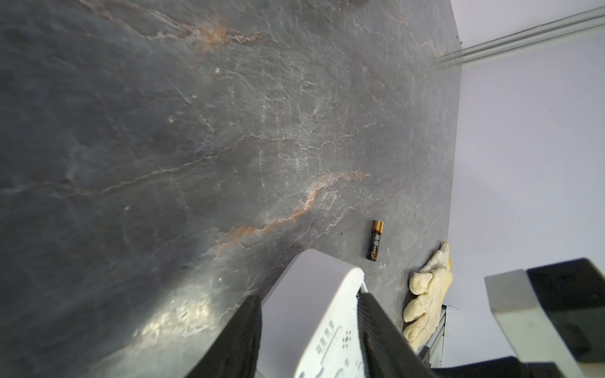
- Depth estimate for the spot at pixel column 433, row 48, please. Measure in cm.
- 38.6 cm
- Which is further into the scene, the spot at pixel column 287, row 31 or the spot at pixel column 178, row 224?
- the spot at pixel column 287, row 31
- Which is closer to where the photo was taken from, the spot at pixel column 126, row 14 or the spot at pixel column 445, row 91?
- the spot at pixel column 126, row 14
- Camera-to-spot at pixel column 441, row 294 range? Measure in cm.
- 47.4 cm
